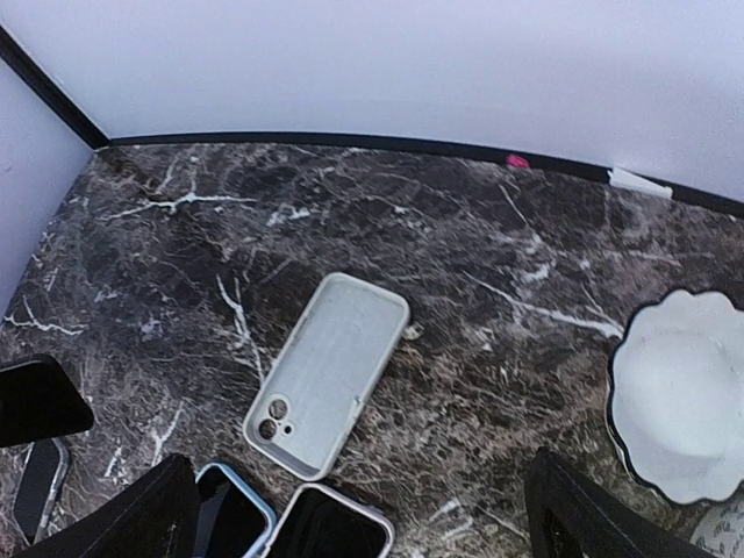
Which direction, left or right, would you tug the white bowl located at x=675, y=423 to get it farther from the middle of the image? Right
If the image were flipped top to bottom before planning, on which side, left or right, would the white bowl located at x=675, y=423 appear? Right
